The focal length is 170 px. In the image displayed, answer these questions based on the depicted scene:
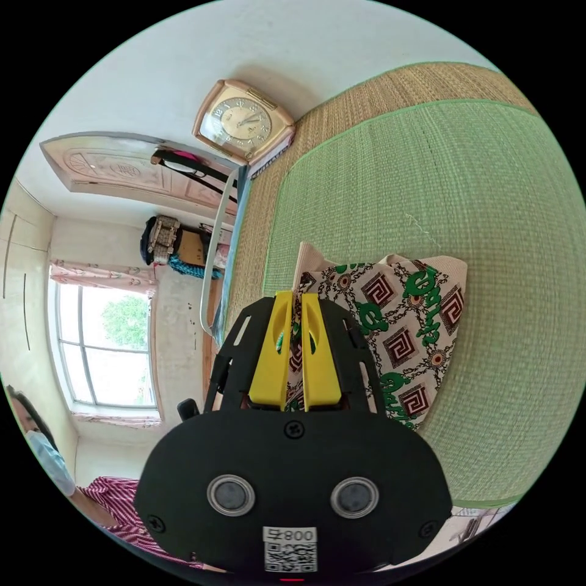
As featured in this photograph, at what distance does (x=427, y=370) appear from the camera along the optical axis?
0.209 m

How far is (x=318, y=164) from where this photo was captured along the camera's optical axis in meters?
0.449

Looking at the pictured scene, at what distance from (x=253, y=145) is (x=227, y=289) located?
0.793 meters

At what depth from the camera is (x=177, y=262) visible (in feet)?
6.786

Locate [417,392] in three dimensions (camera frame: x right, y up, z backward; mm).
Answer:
(197, -154, -215)

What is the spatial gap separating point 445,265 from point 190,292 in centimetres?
341.1

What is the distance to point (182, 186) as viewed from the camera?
1.249 meters

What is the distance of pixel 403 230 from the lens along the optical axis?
0.270 meters

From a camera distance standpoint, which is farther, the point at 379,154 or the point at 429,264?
the point at 379,154

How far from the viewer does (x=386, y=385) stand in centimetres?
25.9

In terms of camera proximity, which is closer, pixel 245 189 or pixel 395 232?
pixel 395 232

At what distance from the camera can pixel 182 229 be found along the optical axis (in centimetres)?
198.0

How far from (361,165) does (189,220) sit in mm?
2323

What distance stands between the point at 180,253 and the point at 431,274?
258.7 cm

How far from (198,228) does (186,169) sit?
1.503 metres

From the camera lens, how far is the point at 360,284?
1.052ft

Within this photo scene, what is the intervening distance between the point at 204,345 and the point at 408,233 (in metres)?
3.657

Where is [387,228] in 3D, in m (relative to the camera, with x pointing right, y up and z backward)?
(0.178, 0.135, -0.293)

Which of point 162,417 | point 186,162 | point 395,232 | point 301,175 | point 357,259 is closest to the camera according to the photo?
point 395,232

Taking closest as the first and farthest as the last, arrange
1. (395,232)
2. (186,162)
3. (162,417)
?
(395,232), (186,162), (162,417)

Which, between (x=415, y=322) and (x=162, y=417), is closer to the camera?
(x=415, y=322)

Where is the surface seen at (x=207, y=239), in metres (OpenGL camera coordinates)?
(-1.249, 0.820, -2.160)

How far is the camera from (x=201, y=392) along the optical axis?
123.22 inches
